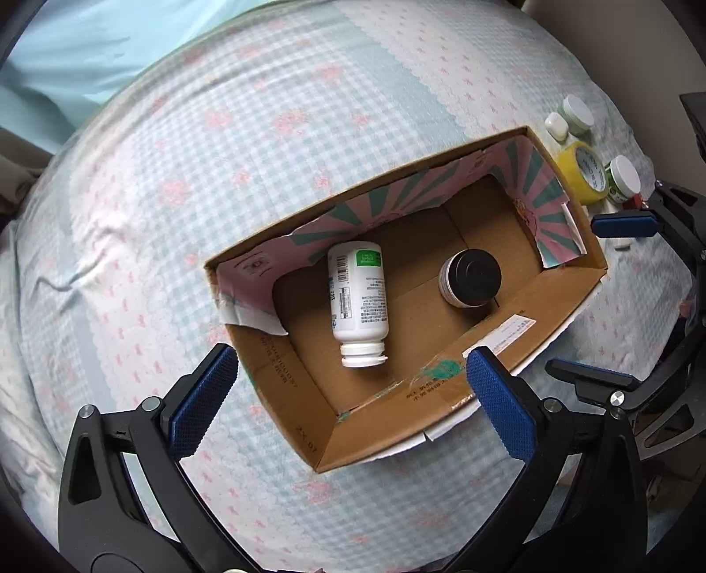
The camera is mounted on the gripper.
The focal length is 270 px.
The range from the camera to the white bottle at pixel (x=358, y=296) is 9.0 inches.
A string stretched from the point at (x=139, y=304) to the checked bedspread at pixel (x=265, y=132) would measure 10.6 inches.
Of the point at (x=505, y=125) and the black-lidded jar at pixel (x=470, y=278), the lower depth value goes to the black-lidded jar at pixel (x=470, y=278).
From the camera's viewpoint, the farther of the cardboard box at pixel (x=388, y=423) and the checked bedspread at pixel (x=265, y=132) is the checked bedspread.
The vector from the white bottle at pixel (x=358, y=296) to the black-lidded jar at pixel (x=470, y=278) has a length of 3.9 inches.
